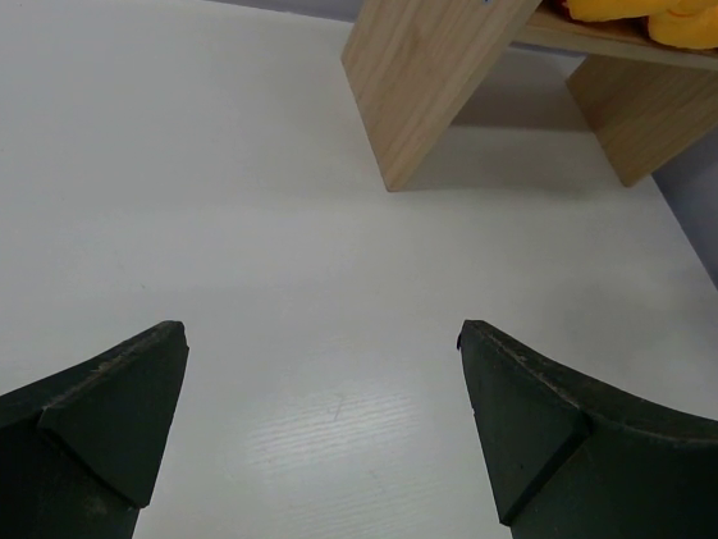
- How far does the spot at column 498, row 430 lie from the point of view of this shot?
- ~11.9 cm
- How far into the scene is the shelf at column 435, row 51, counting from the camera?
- ~44.8 cm
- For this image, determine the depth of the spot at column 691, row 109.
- ~63.0 cm
